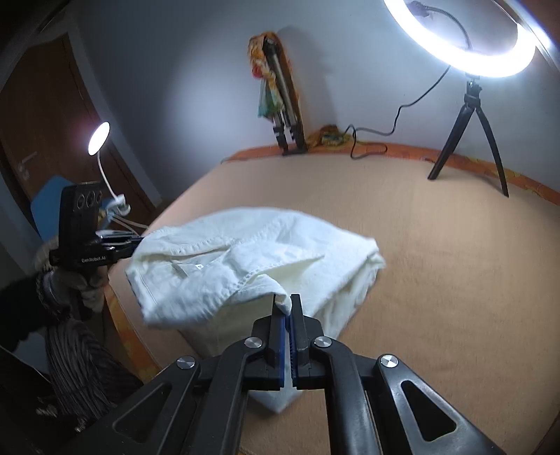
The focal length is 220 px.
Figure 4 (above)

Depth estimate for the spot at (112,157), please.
1.136 meters
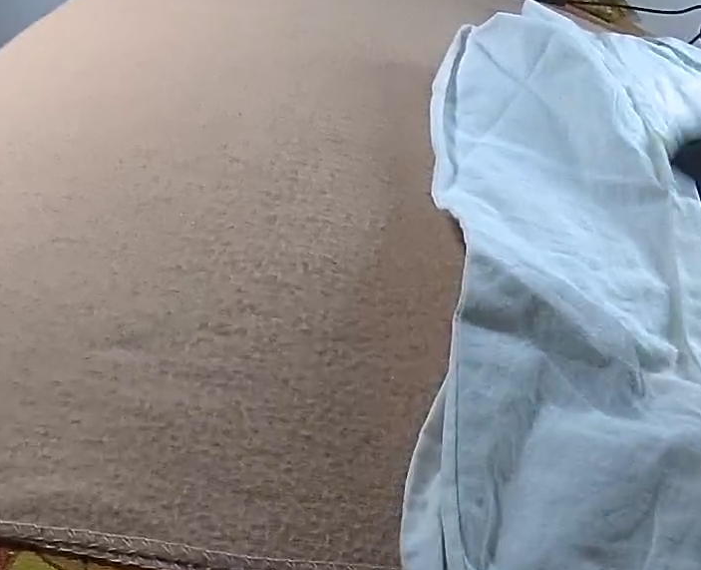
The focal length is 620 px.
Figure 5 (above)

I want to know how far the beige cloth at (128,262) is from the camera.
0.176 meters
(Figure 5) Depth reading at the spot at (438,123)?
0.252 meters
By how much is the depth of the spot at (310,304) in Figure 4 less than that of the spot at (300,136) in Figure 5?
0.084 meters
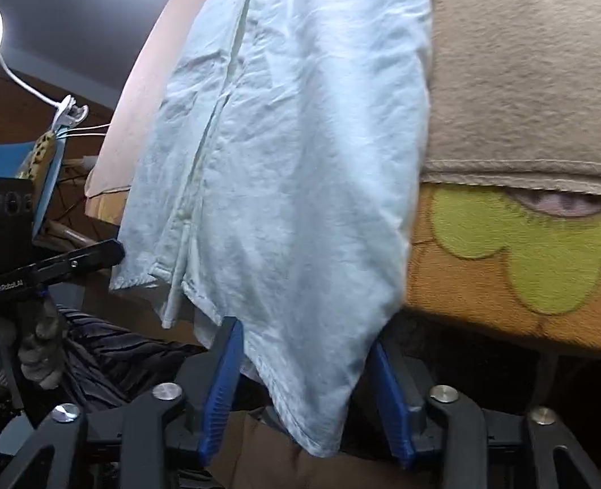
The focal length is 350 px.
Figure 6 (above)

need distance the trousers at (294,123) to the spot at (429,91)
0.062 meters
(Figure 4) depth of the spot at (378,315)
0.193 meters
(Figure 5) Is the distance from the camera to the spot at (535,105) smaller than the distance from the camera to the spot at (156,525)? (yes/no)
no
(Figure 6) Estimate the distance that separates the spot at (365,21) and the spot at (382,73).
0.036 meters
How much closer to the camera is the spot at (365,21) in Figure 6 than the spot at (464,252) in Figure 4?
0.059 meters
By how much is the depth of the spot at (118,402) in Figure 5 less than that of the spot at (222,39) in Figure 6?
0.069 meters
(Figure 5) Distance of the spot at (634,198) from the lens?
0.229 meters
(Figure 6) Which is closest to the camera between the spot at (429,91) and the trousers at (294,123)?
the spot at (429,91)
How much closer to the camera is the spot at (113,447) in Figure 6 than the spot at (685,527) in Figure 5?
0.062 meters
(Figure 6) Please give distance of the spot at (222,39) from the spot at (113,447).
0.243 meters
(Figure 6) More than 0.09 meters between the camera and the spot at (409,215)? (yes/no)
yes
